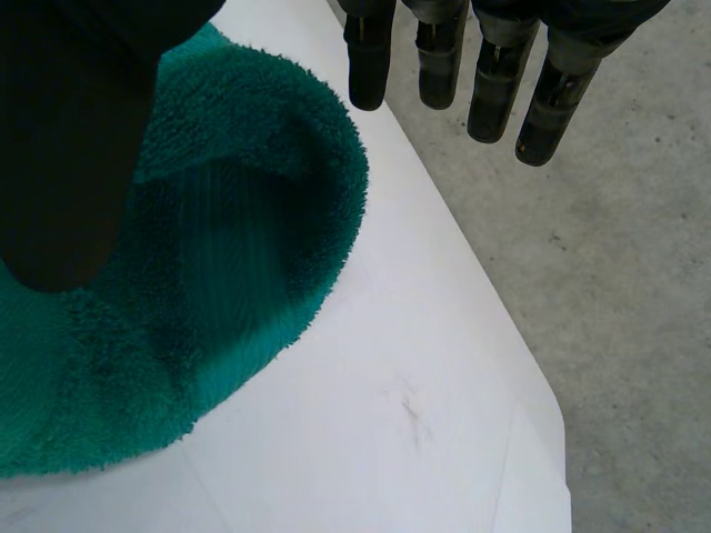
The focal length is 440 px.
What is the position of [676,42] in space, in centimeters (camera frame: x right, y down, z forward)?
(37.1, -25.2, 49.6)

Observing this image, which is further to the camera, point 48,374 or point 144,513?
point 144,513

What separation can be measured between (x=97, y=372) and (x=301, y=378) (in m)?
0.123

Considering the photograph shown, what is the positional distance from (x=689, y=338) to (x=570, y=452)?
24.1 centimetres

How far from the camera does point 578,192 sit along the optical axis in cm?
57.5

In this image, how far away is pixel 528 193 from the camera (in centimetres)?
60.0

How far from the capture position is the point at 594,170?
559 millimetres

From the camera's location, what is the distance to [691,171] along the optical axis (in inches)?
20.39

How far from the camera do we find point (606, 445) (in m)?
0.638

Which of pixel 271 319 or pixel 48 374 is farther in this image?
pixel 271 319

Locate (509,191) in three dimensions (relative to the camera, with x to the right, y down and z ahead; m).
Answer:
(0.220, -0.100, 0.610)

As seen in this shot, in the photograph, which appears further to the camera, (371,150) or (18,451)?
(371,150)

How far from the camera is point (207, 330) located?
157 mm

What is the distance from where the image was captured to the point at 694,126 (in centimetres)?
50.7

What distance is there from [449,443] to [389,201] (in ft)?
0.795

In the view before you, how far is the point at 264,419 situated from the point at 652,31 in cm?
59.7

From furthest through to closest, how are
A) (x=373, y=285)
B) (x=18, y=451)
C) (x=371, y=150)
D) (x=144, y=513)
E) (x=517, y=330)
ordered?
(x=517, y=330)
(x=371, y=150)
(x=373, y=285)
(x=144, y=513)
(x=18, y=451)

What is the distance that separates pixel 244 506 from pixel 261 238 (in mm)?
110

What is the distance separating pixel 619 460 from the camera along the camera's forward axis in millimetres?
636

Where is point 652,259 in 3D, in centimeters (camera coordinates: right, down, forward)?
(38.7, -0.5, 55.7)

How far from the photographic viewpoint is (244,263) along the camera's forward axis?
0.169m

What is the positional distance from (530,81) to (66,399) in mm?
607

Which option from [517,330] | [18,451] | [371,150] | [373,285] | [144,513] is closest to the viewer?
[18,451]
